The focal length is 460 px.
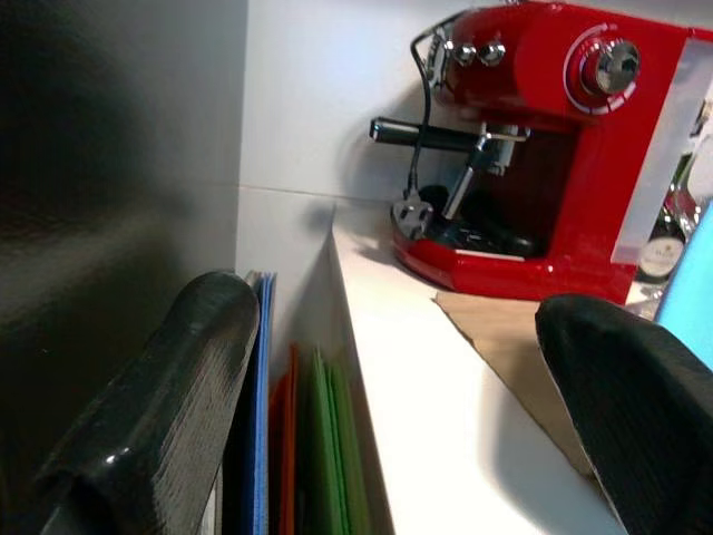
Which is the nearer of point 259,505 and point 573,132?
point 259,505

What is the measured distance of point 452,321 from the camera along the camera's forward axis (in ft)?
1.26

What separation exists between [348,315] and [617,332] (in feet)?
1.00

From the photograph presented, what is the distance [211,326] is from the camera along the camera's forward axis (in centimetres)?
7.6

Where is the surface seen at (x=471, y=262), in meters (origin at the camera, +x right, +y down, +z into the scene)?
(0.108, -0.004, 0.446)

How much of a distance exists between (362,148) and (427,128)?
0.513ft

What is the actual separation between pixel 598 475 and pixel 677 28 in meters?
0.46

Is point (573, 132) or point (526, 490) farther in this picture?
point (573, 132)

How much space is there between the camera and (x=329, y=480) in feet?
1.49

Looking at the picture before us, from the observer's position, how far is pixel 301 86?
0.59 meters

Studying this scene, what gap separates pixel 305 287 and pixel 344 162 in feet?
0.64

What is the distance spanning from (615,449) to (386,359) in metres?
0.23

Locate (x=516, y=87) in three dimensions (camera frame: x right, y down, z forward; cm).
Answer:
(13.5, -15.7, 39.5)

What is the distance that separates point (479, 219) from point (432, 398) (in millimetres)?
342

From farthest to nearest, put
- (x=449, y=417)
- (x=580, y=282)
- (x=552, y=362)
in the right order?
1. (x=580, y=282)
2. (x=449, y=417)
3. (x=552, y=362)

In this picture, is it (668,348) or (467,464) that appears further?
(467,464)

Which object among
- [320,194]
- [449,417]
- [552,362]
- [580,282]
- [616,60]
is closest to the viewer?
[552,362]

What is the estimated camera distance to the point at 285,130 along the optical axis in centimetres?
60.4

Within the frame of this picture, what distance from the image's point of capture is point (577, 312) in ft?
0.30

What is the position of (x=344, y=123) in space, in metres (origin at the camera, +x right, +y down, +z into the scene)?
(-0.024, -0.194, 0.610)

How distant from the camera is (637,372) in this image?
0.07 meters

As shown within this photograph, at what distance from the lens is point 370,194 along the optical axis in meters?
0.65

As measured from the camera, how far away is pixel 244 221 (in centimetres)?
63.8
